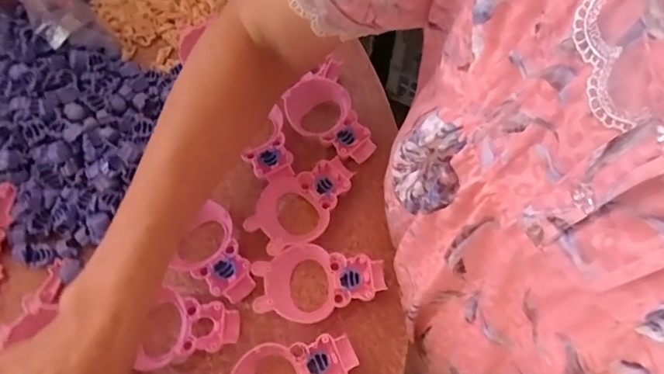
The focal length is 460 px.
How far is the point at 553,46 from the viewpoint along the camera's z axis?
0.19 meters

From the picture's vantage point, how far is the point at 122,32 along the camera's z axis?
0.48m

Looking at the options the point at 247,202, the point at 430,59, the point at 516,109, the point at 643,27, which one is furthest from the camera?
the point at 247,202

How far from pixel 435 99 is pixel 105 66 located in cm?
32.3

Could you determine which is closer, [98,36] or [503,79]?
[503,79]

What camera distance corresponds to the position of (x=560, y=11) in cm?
18.6

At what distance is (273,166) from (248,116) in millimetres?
86

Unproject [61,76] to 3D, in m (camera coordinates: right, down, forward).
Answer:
(-0.249, -0.102, 0.423)

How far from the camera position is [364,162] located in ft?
1.39

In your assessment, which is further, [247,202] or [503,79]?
[247,202]

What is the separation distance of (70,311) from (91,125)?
0.19 m

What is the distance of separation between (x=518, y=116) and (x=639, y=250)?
76mm

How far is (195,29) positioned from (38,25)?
0.458ft

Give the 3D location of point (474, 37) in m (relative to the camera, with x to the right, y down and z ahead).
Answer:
(0.071, -0.074, 0.229)

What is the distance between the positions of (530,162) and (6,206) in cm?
40.2

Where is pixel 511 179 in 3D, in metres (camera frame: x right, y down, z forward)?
(0.091, -0.004, 0.233)

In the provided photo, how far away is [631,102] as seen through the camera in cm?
16.3

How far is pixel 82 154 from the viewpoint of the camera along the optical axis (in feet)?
1.30

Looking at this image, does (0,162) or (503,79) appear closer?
(503,79)

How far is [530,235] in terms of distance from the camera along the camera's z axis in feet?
0.76

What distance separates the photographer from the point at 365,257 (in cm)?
37.2

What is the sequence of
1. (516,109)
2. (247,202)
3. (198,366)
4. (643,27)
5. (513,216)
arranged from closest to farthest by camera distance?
1. (643,27)
2. (516,109)
3. (513,216)
4. (198,366)
5. (247,202)

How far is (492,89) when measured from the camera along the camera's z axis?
0.735ft
